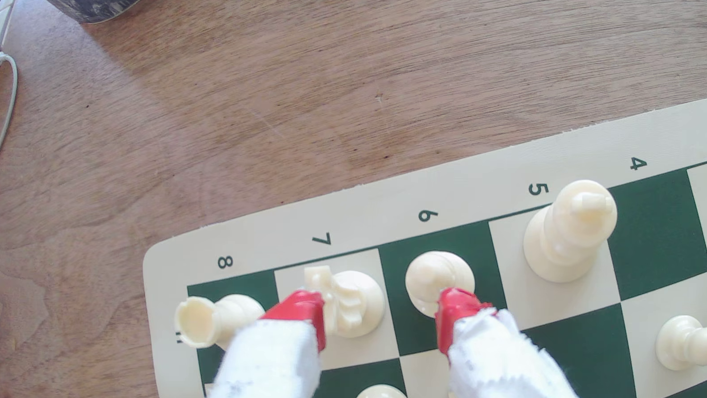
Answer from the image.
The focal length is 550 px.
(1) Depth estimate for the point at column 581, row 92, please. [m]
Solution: 0.177 m
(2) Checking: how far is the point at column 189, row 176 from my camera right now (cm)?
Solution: 20.9 cm
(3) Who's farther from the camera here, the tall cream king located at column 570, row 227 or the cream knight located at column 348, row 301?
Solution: The cream knight
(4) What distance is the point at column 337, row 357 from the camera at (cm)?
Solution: 17.7 cm
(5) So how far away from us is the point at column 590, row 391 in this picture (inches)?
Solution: 6.0 in
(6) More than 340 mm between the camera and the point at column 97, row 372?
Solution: No
